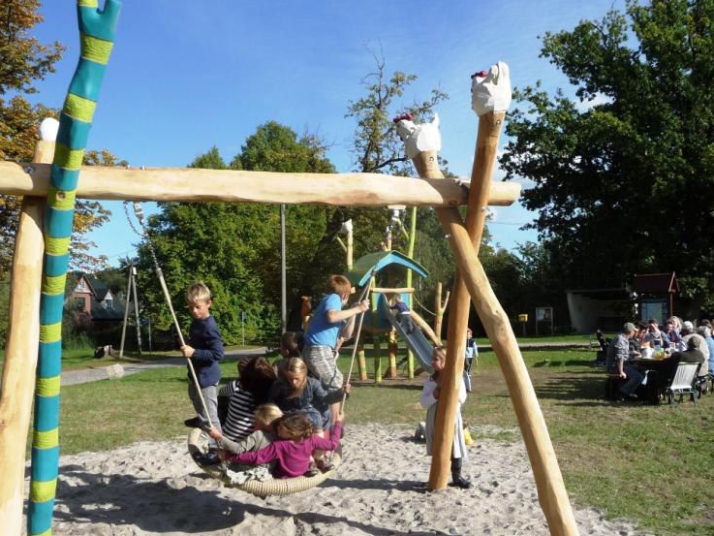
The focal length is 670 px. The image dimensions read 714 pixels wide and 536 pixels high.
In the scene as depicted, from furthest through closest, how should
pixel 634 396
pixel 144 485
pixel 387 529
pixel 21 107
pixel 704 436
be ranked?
pixel 21 107 → pixel 634 396 → pixel 704 436 → pixel 144 485 → pixel 387 529

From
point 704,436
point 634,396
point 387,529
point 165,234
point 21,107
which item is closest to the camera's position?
point 387,529

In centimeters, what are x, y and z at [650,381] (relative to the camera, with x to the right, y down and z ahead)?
(453, 175, 1003)

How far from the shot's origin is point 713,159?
773 inches

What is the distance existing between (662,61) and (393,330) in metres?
14.5

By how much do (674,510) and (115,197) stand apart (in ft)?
14.8

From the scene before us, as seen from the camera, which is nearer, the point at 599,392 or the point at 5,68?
the point at 599,392

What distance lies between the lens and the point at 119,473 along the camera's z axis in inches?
251

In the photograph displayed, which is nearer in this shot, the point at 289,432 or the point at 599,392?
the point at 289,432

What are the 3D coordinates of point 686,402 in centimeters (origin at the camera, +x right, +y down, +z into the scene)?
(509, 208, 1002)

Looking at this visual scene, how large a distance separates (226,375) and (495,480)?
11492 mm

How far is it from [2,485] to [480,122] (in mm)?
3579

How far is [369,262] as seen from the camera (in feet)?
42.0

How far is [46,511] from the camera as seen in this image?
3753 millimetres

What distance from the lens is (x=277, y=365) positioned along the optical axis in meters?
5.52

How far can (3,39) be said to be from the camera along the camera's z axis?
2020 cm

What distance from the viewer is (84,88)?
133 inches

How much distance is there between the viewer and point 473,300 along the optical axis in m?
4.36

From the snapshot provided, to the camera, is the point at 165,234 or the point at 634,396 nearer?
the point at 634,396

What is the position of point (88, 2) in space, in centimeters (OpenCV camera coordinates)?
(-129, -128, 330)

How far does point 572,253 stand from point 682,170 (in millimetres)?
5676

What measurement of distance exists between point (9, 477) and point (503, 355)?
9.31 ft

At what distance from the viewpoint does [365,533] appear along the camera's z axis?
15.0ft
